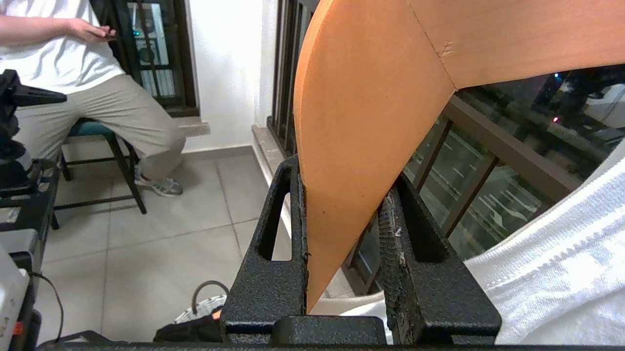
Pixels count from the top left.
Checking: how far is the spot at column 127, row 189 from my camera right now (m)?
1.742 m

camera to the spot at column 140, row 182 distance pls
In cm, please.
167.0 cm

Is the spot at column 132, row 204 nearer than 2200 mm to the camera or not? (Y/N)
Y

